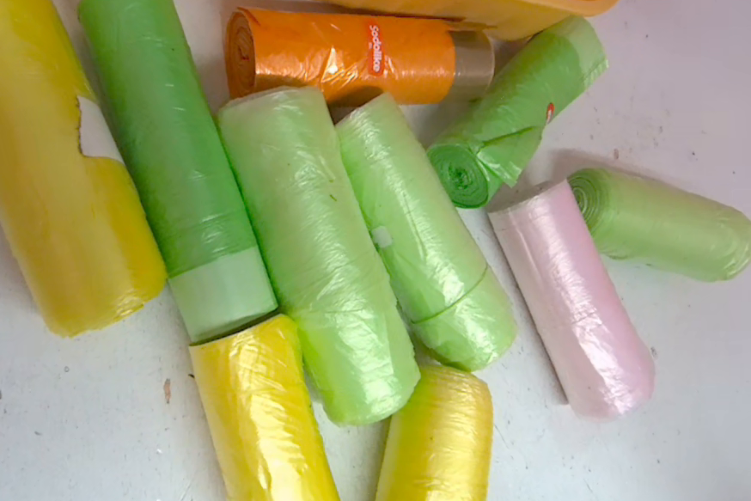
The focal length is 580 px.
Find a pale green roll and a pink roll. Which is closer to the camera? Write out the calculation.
Pale green roll: pixel (450, 296), depth: about 28.2 cm
Pink roll: pixel (594, 346), depth: about 32.4 cm
Compare the depths: 28.2 < 32.4
Closer to the camera: pale green roll
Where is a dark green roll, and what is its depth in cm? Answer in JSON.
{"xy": [158, 110], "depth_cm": 24.0}
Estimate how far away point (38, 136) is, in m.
0.21
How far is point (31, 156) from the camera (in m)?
0.21
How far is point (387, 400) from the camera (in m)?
0.26
